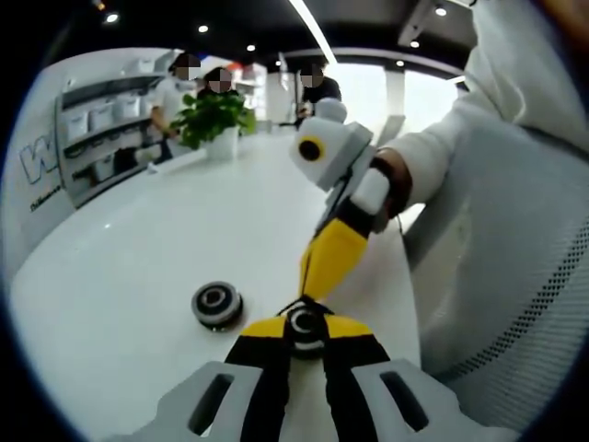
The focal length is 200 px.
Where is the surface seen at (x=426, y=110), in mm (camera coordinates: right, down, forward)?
(3176, -2896, 3553)

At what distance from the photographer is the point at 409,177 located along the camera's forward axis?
18.1cm

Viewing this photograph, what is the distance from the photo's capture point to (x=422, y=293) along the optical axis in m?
0.167

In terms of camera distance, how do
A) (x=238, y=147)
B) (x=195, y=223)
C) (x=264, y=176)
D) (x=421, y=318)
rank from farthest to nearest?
(x=238, y=147) → (x=264, y=176) → (x=195, y=223) → (x=421, y=318)

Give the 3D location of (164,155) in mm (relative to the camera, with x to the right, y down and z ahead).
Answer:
(-1805, -933, 2006)

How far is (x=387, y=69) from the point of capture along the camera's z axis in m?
3.384

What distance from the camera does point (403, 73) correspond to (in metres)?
3.279

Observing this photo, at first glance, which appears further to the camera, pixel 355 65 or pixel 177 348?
pixel 355 65

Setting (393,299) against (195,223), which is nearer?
(393,299)

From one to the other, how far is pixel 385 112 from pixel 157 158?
16.118 feet

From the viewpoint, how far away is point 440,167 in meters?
0.186

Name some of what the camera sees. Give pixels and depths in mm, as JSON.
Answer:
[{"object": "potted plant", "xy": [216, 114], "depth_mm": 582}, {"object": "wheel", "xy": [304, 324], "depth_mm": 119}]

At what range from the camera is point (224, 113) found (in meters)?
0.589

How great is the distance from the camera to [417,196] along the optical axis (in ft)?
0.636

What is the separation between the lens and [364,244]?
11.8 centimetres

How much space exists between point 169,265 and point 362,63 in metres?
5.568

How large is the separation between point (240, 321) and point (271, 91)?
5.427 meters

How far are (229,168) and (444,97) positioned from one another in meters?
5.539
